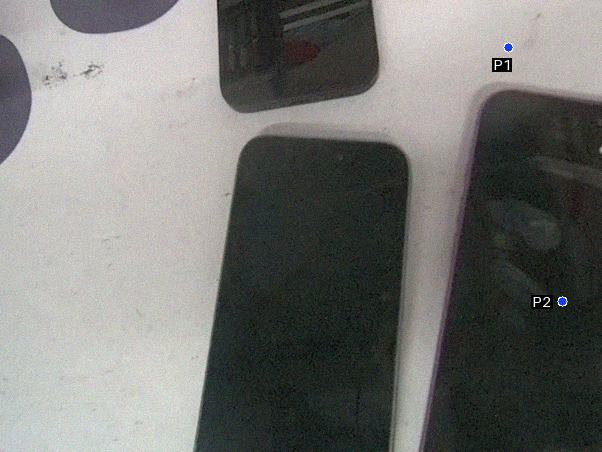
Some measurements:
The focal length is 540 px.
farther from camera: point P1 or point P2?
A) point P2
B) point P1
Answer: B)
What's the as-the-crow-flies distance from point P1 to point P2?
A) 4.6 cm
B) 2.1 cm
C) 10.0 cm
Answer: C)
